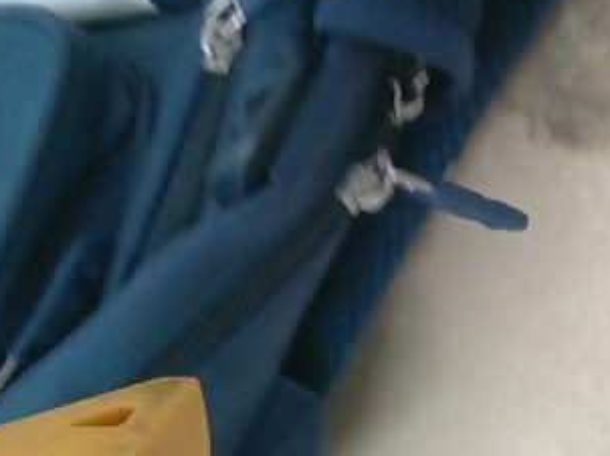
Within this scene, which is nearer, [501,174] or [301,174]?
[301,174]

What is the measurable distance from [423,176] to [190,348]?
0.197 ft

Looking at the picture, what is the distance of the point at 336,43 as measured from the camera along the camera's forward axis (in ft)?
0.475

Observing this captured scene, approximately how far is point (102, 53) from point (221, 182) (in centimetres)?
6.9

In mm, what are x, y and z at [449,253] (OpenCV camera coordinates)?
(39, 7, 217)

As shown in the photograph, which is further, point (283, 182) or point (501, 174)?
point (501, 174)

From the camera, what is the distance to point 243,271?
15.4 cm

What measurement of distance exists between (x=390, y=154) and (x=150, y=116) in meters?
0.066

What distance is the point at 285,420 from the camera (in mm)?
197

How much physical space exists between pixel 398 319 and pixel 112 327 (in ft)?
0.313

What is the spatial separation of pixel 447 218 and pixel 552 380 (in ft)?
0.167

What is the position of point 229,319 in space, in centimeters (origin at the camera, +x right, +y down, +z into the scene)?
(-1.4, 1.7, 15.8)

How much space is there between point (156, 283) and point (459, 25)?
0.074 m

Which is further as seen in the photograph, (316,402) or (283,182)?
(316,402)

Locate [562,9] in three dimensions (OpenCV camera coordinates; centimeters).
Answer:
(6.5, -5.5, 19.1)

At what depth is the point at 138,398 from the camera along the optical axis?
9.1 cm

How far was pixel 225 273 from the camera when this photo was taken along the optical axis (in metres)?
0.154

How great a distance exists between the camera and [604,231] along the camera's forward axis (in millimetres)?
183

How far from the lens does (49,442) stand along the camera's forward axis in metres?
0.081

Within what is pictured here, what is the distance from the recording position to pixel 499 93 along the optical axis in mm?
205

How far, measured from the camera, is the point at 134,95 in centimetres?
20.1
